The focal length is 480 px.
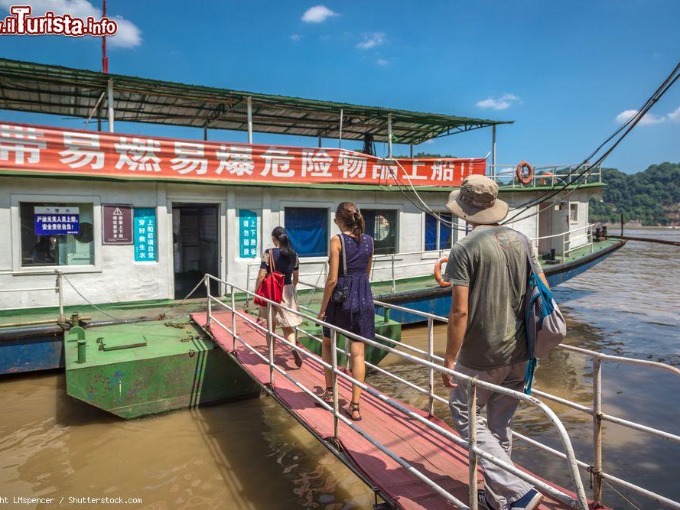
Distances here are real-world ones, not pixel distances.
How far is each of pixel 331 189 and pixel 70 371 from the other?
599 cm

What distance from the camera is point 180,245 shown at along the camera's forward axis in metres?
12.0

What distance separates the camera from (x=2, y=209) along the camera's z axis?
724 centimetres

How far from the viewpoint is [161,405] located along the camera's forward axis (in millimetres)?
5724

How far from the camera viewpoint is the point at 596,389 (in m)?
2.53

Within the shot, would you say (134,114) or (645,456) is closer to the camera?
(645,456)

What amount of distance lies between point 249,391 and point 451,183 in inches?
296

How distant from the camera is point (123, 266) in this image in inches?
316

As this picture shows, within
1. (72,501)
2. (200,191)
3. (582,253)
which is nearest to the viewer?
(72,501)

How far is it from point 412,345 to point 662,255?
112 ft

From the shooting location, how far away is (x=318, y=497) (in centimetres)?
428

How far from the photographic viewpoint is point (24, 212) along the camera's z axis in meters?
7.42

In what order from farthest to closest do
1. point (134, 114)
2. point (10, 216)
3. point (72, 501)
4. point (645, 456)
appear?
1. point (134, 114)
2. point (10, 216)
3. point (645, 456)
4. point (72, 501)

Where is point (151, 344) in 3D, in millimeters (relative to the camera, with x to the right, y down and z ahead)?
(-2386, 1130, 6041)

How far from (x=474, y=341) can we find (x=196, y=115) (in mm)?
10390

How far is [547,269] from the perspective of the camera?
11.4 meters

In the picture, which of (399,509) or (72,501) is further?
(72,501)

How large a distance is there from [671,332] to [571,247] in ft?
12.7

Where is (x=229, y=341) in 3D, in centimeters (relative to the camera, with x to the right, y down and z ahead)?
(-136, 106, 586)

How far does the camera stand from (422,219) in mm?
11161

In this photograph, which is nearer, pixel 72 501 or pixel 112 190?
pixel 72 501

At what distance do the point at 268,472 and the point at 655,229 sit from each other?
3617 inches

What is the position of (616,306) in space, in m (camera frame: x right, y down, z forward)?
(7.98, 1.48, 13.70)
